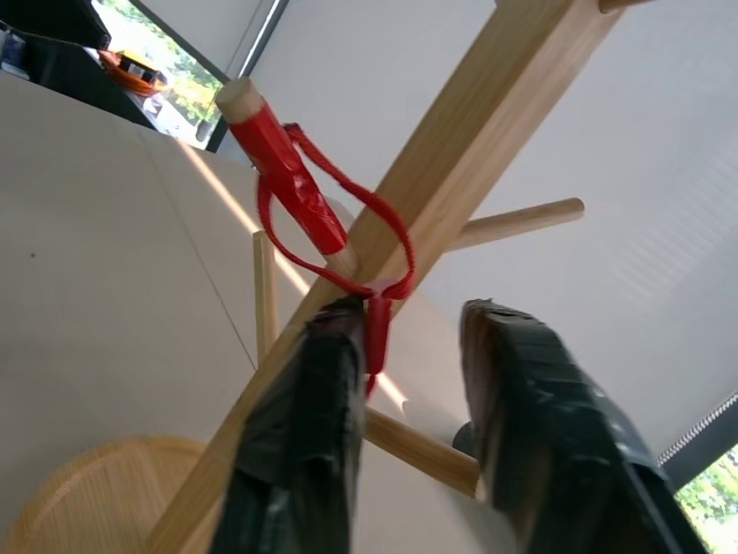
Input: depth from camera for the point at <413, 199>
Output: 11.5 cm.
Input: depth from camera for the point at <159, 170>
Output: 52.4 cm.
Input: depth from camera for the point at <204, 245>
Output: 44.6 cm.
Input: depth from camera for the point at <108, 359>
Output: 27.1 cm.
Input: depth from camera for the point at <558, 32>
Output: 10.3 cm.
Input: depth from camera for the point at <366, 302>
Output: 10.5 cm.
